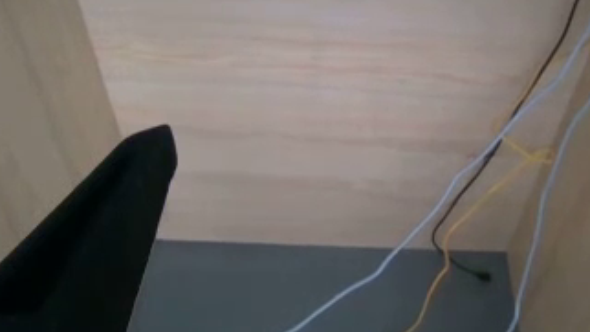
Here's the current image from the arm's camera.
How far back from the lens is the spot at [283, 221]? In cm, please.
122.6 cm

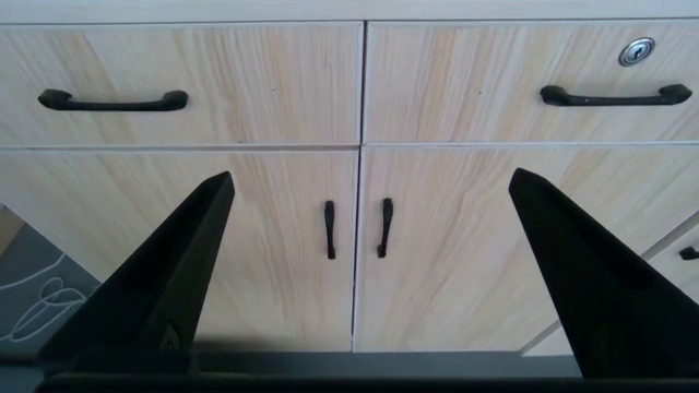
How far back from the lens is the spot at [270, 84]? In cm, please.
32.8 cm

